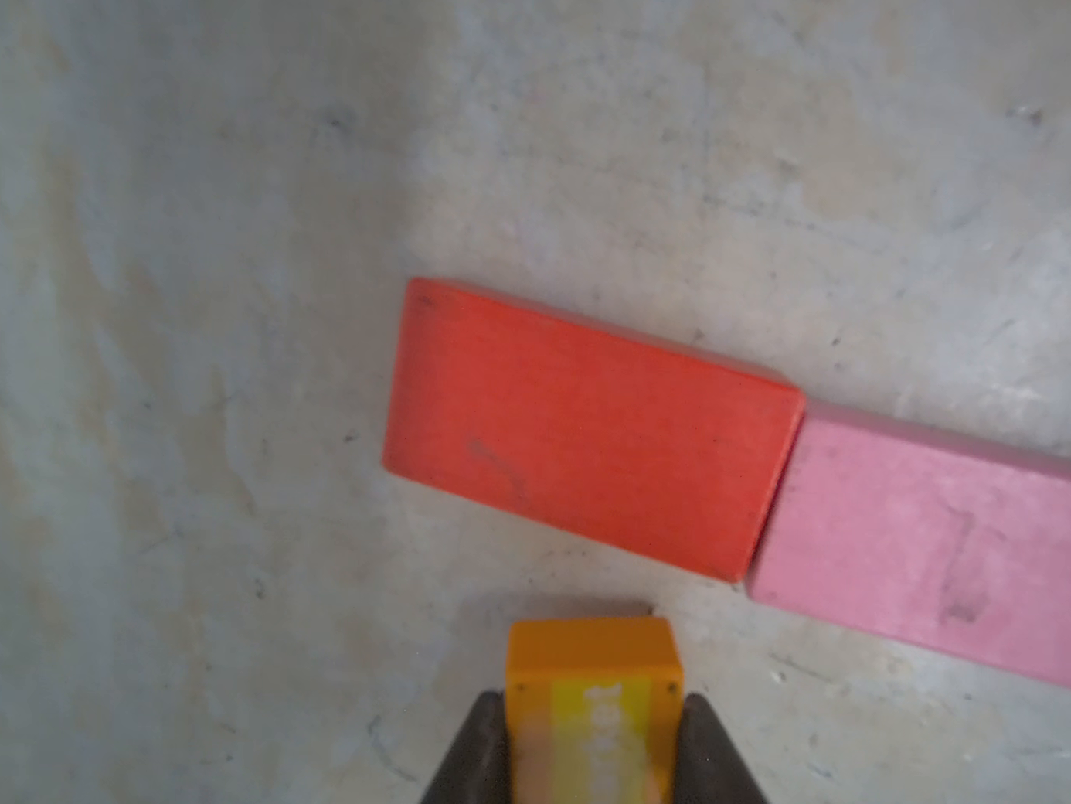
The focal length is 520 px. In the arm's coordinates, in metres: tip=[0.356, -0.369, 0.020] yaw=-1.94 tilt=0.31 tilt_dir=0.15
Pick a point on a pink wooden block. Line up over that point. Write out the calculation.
Pink wooden block: at (1050, 568)
Spot straight below the gripper: (574, 702)
Gap right in the image ≈ 0.067 m
Gap up in the image ≈ 0.035 m
Image right, in the arm's axes = (cos(yaw), sin(yaw)) = (cos(-1.94), sin(-1.94)) = (-0.361, -0.933)
Image up, in the arm's axes = (-sin(yaw), cos(yaw)) = (0.933, -0.361)
Move = gap right × image right + gap up × image up = 0.067 × (-0.361, -0.933) + 0.035 × (0.933, -0.361) = (0.008, -0.075) m
Target = tip + move = (0.356, -0.369) + (0.008, -0.075) = (0.364, -0.444) m
Length of the move = √(0.008² + (-0.075)²) = 0.075 m
Lined up already (within 0.02 m)? 0.075 ≥ 0.02, so no
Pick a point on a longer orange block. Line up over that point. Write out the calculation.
Longer orange block: at (623, 436)
Spot straight below the gripper: (574, 702)
Gap right in the image ≈ 0.009 m
Gap up in the image ≈ 0.051 m
Image right, in the arm's axes = (cos(yaw), sin(yaw)) = (cos(-1.94), sin(-1.94)) = (-0.361, -0.933)
Image up, in the arm's axes = (-sin(yaw), cos(yaw)) = (0.933, -0.361)
Move = gap right × image right + gap up × image up = 0.009 × (-0.361, -0.933) + 0.051 × (0.933, -0.361) = (0.044, -0.027) m
Target = tip + move = (0.356, -0.369) + (0.044, -0.027) = (0.400, -0.396) m
Length of the move = √(0.044² + (-0.027)²) = 0.052 m
Lined up already (within 0.02 m)? 0.052 ≥ 0.02, so no
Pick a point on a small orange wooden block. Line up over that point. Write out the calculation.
Small orange wooden block: at (592, 671)
Spot straight below the gripper: (574, 702)
Gap right in the image ≈ 0.005 m
Gap up in the image ≈ 0.017 m
Image right, in the arm's axes = (cos(yaw), sin(yaw)) = (cos(-1.94), sin(-1.94)) = (-0.361, -0.933)
Image up, in the arm's axes = (-sin(yaw), cos(yaw)) = (0.933, -0.361)
Move = gap right × image right + gap up × image up = 0.005 × (-0.361, -0.933) + 0.017 × (0.933, -0.361) = (0.014, -0.011) m
Target = tip + move = (0.356, -0.369) + (0.014, -0.011) = (0.370, -0.380) m
Length of the move = √(0.014² + (-0.011)²) = 0.018 m
Lined up already (within 0.02 m)? 0.018 < 0.02, so yes
